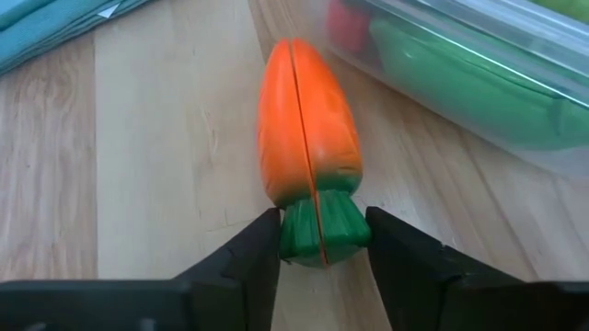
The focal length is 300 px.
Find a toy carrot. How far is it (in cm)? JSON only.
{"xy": [307, 138], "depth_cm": 9.7}
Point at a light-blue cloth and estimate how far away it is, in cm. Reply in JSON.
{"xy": [66, 17], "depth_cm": 15.5}
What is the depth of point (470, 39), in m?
0.082
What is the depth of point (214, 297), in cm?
4.4
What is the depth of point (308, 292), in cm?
11.4
